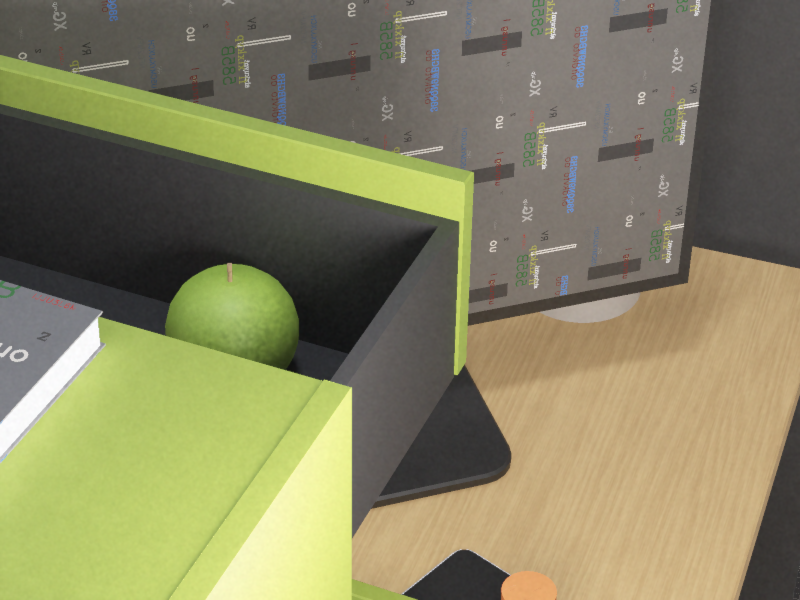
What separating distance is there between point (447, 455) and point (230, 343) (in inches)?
17.42

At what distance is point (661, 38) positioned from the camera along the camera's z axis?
134.1cm

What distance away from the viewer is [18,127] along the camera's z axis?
1.080 meters

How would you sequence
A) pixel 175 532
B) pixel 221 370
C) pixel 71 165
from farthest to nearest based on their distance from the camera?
pixel 71 165 → pixel 221 370 → pixel 175 532

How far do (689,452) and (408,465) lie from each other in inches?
7.84

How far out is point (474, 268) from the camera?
1408mm

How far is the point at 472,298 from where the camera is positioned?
142.3cm

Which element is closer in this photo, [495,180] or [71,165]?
[71,165]

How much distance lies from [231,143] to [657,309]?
614 millimetres

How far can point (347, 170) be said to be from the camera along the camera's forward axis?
1019mm

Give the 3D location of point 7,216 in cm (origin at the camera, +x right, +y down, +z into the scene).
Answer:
(-21.3, -4.5, 112.2)

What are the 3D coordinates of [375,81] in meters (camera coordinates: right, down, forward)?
(-0.015, -0.136, 1.290)

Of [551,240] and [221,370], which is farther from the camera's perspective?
[551,240]

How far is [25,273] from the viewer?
44.49 inches

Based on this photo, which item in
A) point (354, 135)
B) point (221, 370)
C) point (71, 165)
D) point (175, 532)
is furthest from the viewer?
point (354, 135)

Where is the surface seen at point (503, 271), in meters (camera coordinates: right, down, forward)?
(0.071, -0.020, 1.418)

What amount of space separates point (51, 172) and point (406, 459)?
0.424 m

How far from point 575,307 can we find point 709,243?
0.234 metres

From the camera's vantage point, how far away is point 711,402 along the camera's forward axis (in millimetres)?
1493

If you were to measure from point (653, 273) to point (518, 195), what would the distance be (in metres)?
0.139

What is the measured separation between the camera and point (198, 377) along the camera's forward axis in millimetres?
856

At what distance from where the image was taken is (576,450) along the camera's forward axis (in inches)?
57.12

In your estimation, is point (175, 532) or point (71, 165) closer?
point (175, 532)
